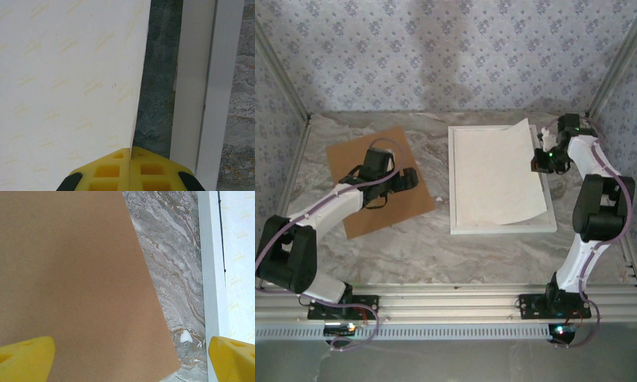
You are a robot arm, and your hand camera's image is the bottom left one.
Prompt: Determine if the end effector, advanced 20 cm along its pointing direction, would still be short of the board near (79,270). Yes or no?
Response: no

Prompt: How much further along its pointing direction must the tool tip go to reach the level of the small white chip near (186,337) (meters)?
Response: 0.102 m

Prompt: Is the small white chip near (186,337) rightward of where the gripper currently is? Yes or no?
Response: yes

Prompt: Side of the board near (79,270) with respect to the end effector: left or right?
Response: left

